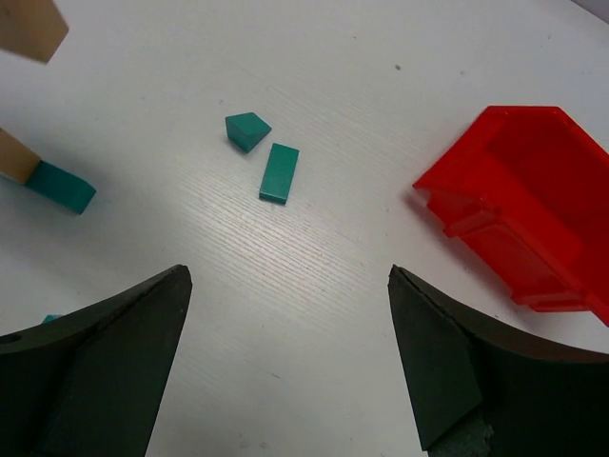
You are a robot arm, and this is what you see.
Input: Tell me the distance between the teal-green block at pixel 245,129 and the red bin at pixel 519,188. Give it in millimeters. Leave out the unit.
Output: 280
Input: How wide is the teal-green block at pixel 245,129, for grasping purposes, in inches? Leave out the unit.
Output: 1.3
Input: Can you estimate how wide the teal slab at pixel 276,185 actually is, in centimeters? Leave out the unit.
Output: 2.4
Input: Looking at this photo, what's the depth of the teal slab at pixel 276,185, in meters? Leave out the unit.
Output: 0.328
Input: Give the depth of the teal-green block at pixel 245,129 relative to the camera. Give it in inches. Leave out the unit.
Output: 12.6
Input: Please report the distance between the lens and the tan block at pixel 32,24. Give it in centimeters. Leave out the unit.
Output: 16.8
